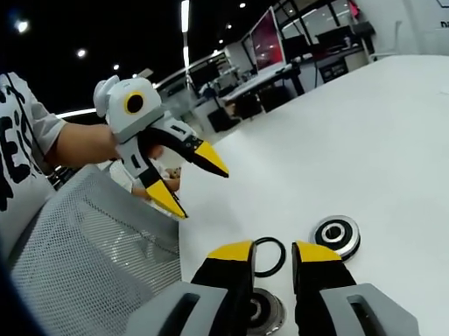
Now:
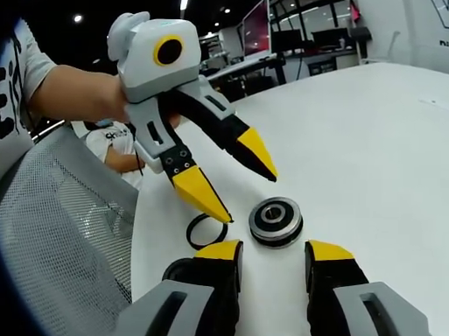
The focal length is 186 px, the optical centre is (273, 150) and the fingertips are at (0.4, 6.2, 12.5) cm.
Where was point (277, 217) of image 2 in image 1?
[336, 236]
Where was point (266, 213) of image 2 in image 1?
[326, 232]
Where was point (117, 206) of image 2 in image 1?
[149, 234]
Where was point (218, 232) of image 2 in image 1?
[278, 255]
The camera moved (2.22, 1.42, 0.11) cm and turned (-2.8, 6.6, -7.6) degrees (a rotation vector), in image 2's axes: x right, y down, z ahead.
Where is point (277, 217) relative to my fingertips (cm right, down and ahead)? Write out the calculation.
Same point in image 1: (336, 236)
Lens distortion: too large to triangulate
Depth by eye ≈ 13.4 cm
Right of the camera ≈ 0.3 cm
Down from the camera ≈ 5.1 cm
From the fingertips = (right, down, depth) - fingertips = (0.3, 5.1, 13.4) - (0.4, 6.2, 12.5) = (-0.1, -1.1, 0.9) cm
Is that point where the fingertips would close? maybe
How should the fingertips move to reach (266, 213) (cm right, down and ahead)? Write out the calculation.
Same point in image 1: (326, 232)
Lens distortion: too large to triangulate
Depth by eye ≈ 13.9 cm
Right of the camera ≈ -0.5 cm
Down from the camera ≈ 4.9 cm
From the fingertips = (right, down, depth) - fingertips = (-0.5, 4.9, 13.9) - (0.4, 6.2, 12.5) = (-0.9, -1.3, 1.4) cm
Is that point where the fingertips would close? maybe
